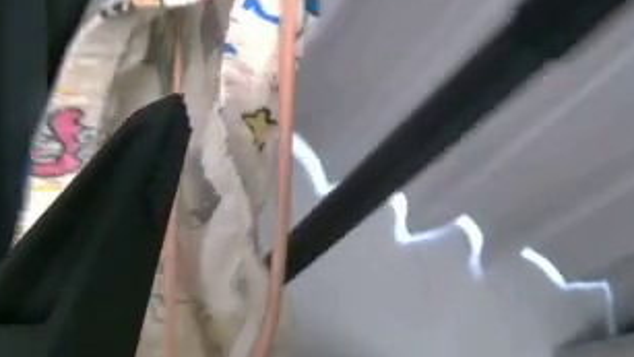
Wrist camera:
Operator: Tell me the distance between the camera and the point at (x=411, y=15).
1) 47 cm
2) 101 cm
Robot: 2)
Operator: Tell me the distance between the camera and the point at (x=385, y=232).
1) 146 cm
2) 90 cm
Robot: 1)
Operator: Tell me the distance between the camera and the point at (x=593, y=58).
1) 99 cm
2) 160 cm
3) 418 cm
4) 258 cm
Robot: 1)
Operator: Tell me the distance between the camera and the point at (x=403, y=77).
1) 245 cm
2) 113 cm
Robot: 2)
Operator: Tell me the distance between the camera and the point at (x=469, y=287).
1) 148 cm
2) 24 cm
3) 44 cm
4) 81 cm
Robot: 1)
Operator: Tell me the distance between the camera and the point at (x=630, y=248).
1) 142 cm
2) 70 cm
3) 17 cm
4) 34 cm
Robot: 1)
